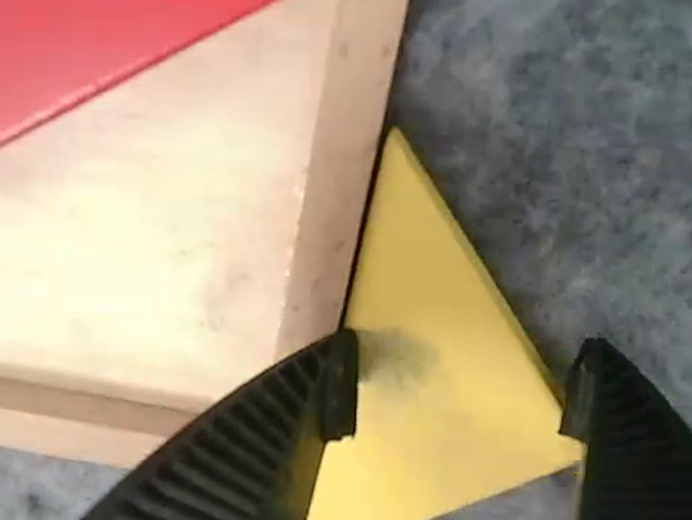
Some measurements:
The range from the camera to the surface at column 72, row 424 is 0.14 m.
The surface at column 517, row 474 lies at a distance from the surface at column 240, row 291 of about 0.06 m.
The surface at column 304, row 18 is at a depth of 0.11 m.
The distance between the lens and the surface at column 252, row 113 is 0.11 m.
Measured from the camera, the surface at column 556, row 71 is 0.11 m away.
The depth of the surface at column 517, row 474 is 0.12 m.
Between the surface at column 649, row 27 and the surface at column 240, row 291, the one closer to the camera is the surface at column 649, row 27.
